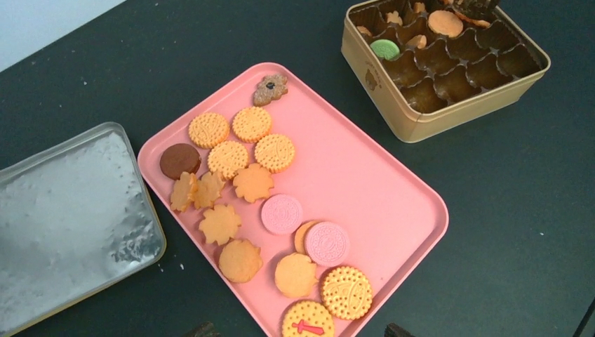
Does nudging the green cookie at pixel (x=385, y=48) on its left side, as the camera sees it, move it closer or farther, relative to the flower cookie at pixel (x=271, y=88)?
farther
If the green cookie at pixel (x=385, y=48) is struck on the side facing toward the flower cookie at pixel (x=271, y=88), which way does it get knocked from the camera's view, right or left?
right
